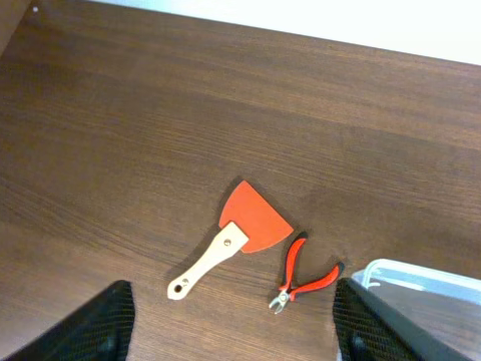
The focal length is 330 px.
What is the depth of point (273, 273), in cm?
44.1
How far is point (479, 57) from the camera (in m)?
0.504
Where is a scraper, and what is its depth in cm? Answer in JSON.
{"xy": [254, 227], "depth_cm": 45.1}
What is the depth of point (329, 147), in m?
0.489
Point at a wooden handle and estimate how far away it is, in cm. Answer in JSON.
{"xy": [229, 240], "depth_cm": 44.5}
